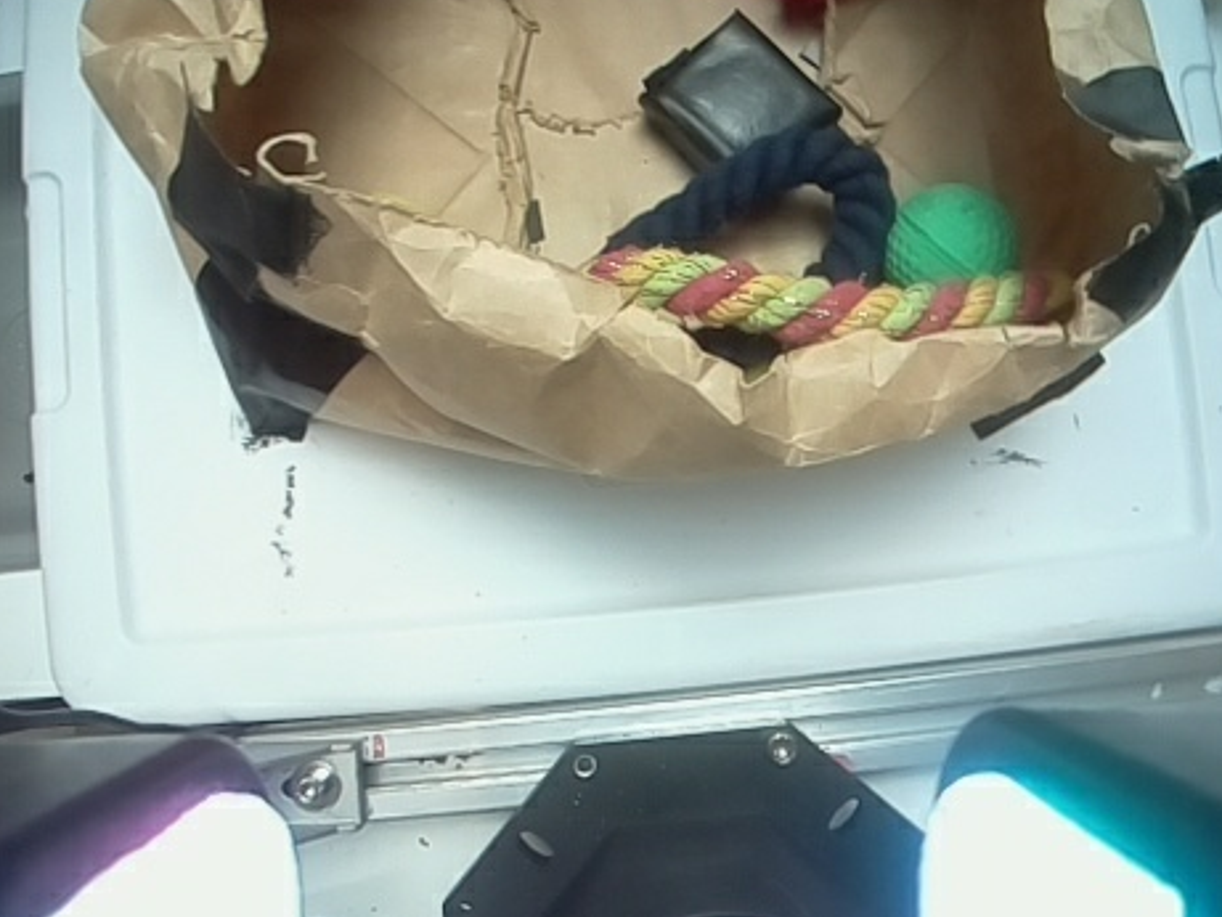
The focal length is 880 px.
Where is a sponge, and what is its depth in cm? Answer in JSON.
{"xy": [947, 237], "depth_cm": 25.2}
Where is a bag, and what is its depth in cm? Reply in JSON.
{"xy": [544, 340], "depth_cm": 17.3}
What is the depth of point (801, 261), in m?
0.28
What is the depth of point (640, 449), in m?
0.19
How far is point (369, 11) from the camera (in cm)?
29.7
